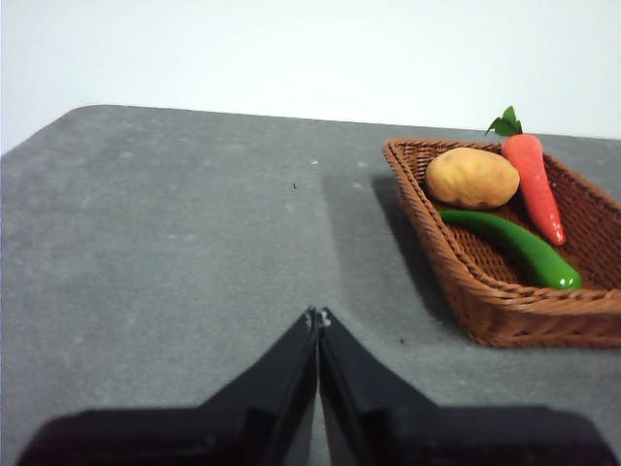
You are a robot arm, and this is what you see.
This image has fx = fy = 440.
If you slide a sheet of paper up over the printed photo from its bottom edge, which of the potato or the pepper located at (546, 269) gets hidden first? The pepper
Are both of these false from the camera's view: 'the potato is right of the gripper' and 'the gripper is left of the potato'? No
